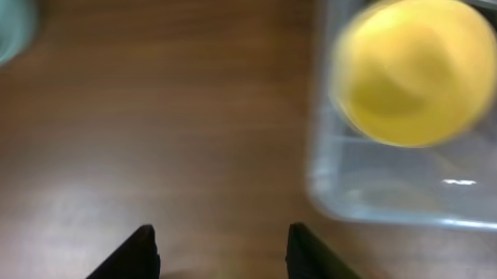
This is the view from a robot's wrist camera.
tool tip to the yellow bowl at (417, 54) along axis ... 23.4 cm
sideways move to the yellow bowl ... right: 17.1 cm
